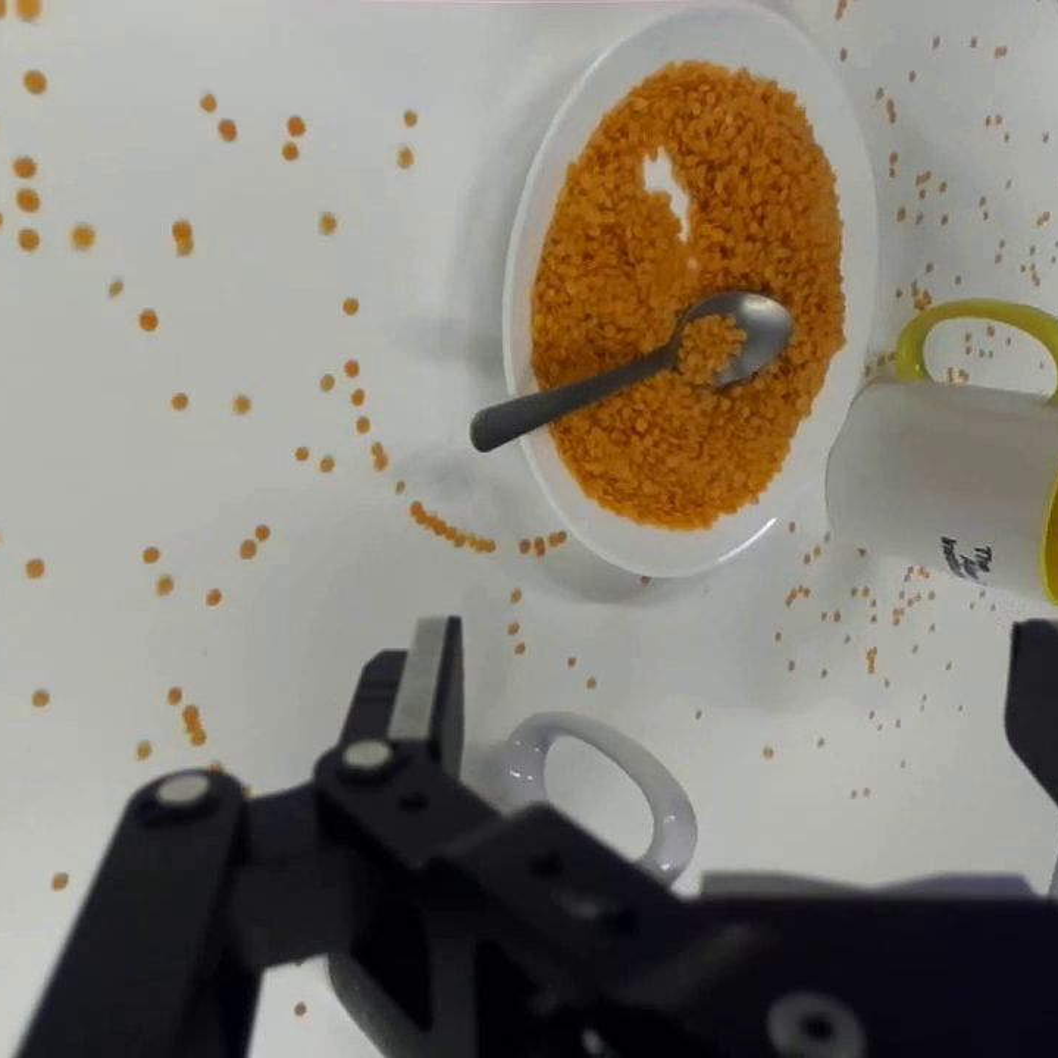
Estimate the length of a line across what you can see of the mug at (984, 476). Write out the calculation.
True size ~ 10.6 cm
Edges: (953, 573), (1038, 311)
Apparent size = sqrt((1038 - 953)**2 + (573 - 311)**2) = 275 px
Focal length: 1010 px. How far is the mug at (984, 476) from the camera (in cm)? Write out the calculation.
Distance = focal length * true size / apparent size = 1010 * 10.6 / 275 = 38.9 cm
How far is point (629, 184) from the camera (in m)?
0.316
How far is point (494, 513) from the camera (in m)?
0.320
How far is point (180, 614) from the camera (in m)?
0.260
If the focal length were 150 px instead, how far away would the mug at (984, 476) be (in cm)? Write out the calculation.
Distance = focal length * true size / apparent size = 150 * 10.6 / 275 = 5.8 cm
